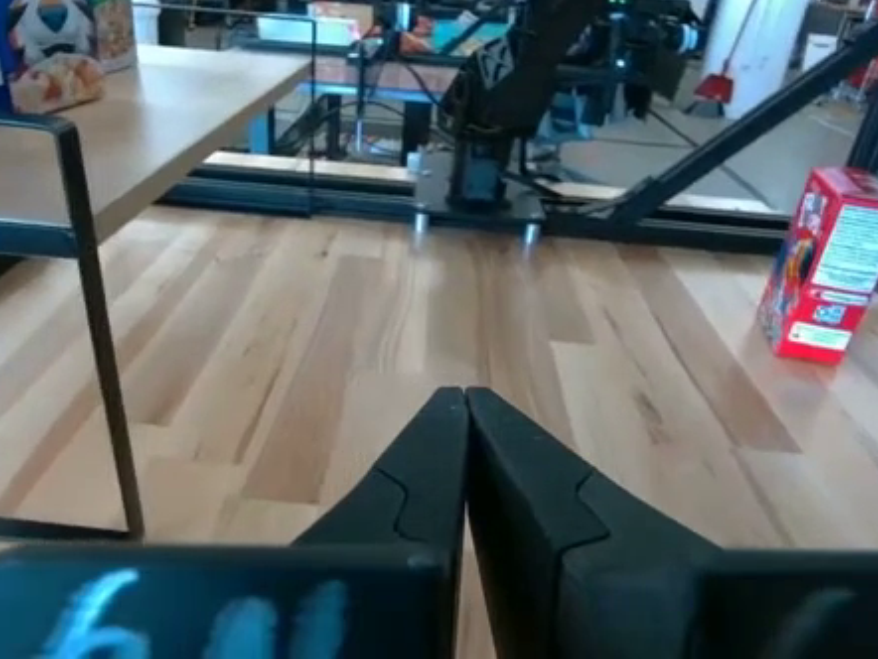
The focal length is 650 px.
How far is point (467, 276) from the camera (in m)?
0.545
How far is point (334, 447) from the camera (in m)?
0.345
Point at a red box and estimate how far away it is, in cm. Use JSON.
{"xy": [851, 215], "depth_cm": 40.6}
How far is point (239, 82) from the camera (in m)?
0.439
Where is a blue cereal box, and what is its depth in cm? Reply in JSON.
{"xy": [16, 0], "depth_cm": 29.4}
